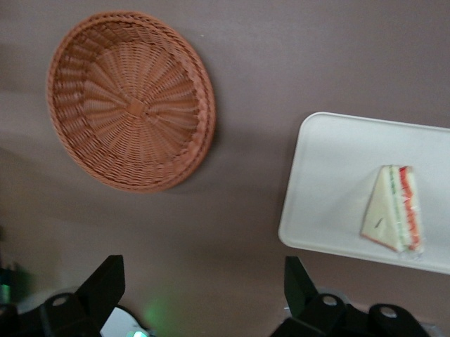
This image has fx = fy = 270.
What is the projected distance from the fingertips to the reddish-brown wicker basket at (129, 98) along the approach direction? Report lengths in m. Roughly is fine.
0.35 metres
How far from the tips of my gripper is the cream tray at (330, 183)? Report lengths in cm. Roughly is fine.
39 centimetres
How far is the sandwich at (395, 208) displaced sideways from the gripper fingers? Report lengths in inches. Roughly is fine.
11 inches to the right
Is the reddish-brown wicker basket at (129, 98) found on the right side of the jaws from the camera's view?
no
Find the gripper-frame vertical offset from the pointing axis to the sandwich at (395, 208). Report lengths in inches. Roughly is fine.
2 inches down
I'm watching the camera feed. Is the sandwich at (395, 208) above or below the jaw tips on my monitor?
above
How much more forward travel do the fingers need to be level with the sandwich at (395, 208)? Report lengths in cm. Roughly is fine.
27 centimetres
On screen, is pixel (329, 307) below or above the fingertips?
below
